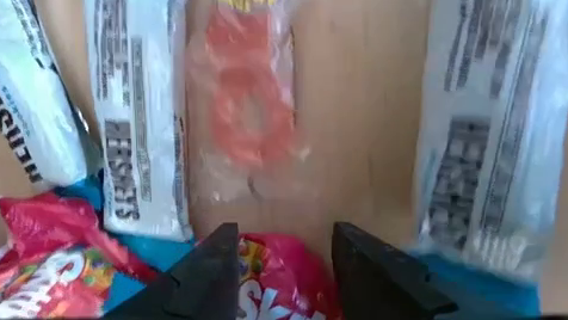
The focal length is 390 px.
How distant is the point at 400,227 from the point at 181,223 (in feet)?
0.209

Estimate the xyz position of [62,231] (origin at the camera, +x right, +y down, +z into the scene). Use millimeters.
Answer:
(-73, 23, 122)

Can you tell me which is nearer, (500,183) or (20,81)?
(500,183)

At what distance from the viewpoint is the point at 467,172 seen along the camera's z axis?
0.289ft

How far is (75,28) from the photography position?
118mm

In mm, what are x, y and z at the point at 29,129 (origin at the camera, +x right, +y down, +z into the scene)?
(-80, -10, 115)

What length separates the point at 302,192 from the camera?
115 mm

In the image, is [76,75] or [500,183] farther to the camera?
[76,75]

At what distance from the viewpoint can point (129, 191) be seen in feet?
0.379

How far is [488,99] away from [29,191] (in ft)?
0.488

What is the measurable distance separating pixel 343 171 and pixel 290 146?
0.054 ft

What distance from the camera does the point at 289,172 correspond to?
0.114 m

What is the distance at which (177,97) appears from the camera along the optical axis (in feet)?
0.357

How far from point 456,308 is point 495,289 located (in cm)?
3.6

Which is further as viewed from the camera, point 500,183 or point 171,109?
point 171,109

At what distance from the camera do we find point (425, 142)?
95mm

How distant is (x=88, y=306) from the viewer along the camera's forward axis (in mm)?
123

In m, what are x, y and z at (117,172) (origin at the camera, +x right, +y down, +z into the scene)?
(-0.051, 0.004, 0.115)

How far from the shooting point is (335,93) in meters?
0.106
